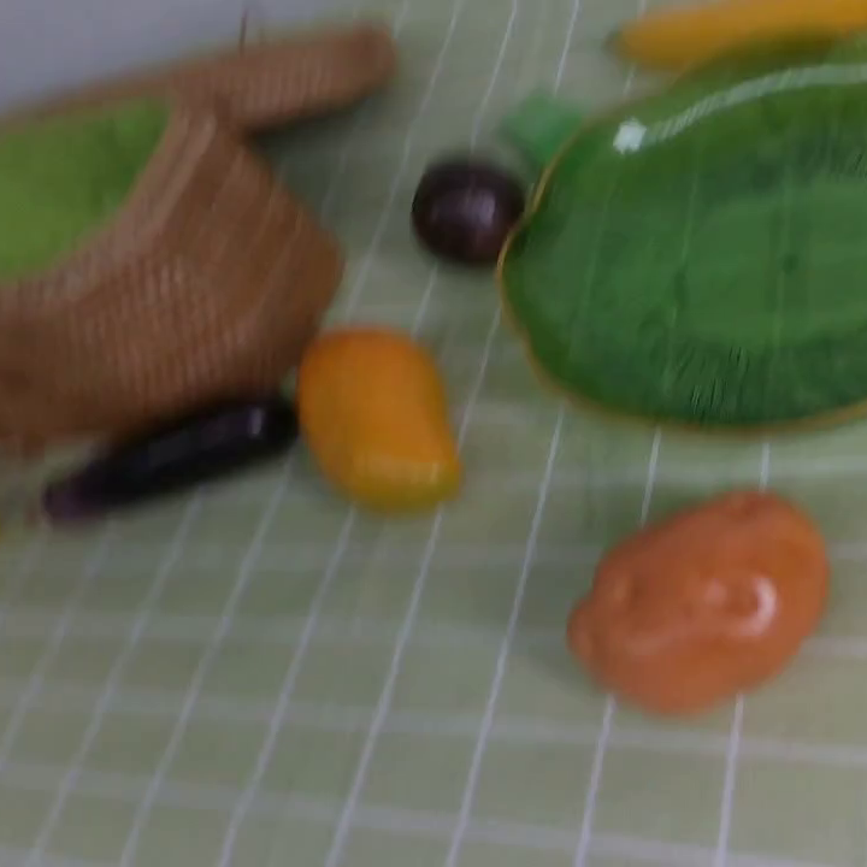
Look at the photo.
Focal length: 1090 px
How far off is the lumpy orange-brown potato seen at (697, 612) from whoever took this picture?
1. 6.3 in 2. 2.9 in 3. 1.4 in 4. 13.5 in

4

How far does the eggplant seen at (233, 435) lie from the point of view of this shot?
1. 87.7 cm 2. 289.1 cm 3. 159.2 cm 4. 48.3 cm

4

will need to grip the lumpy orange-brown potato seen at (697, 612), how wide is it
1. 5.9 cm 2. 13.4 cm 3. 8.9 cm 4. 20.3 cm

1

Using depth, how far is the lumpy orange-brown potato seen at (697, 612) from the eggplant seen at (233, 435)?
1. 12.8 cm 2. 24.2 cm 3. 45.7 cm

2

